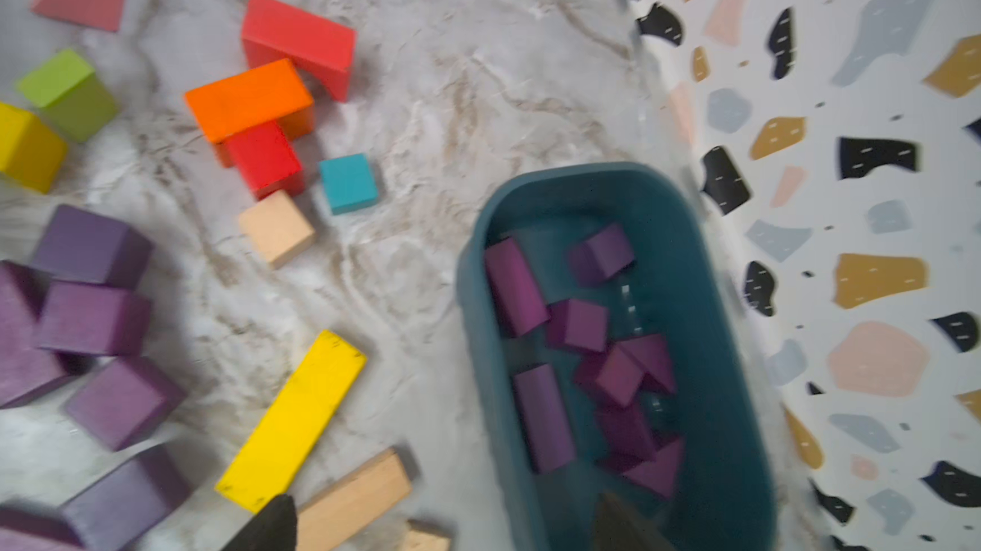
Q1. If you numbered the purple bar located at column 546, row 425 and the purple brick located at column 14, row 368 from right to left, which would get number 1: the purple brick located at column 14, row 368 or the purple bar?
A1. The purple bar

Q2. Which direction, right or left, should a viewer glance to move from the purple brick located at column 14, row 368 over to the plain tan wooden cube located at column 276, row 226 in this picture?
A2. Right

Q3. To guide a person at the camera from the plain tan wooden cube located at column 276, row 226 to the purple bar, do I say go left or right?
A3. Right

